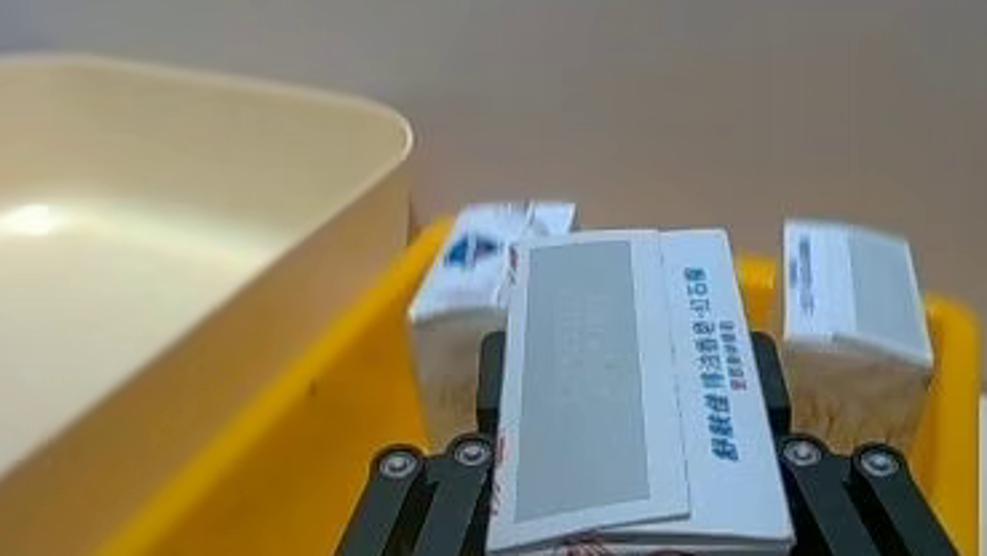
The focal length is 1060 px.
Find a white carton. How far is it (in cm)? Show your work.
Pixel: (635, 453)
Edges: (501, 414), (766, 409)
Span in pixels = sqrt((766 - 501)^2 + (414 - 409)^2) = 265 px
Physical span: about 3.5 cm
Distance from the camera = focal length * physical span / span in pixels = 1060 * 3.5 / 265 = 14.0 cm
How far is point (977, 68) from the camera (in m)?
0.357
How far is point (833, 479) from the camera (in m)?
0.142
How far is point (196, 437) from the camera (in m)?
0.295
